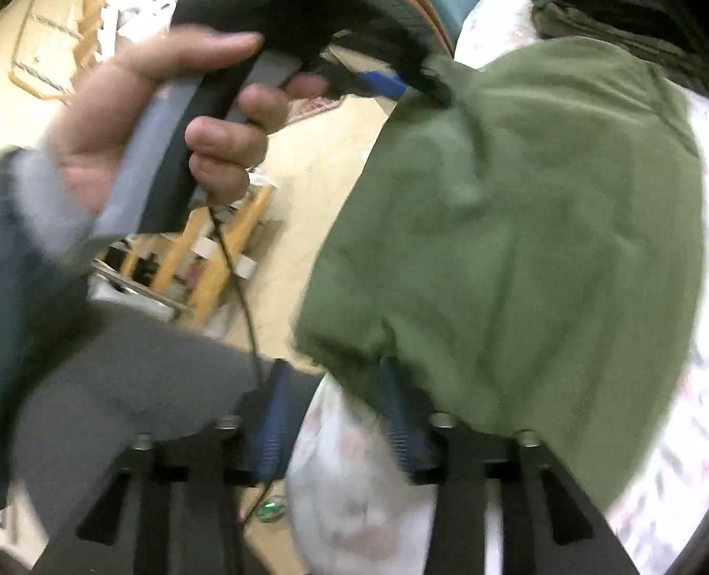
1. Compared with the surface at 193,456, is the surface at 344,197 closer to the camera?
No.
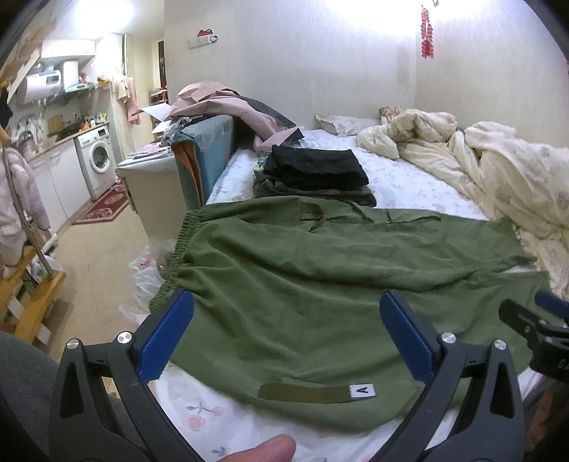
2. Compared with the surface at 462,225, is the surface at 143,94 closer to the camera?
No.
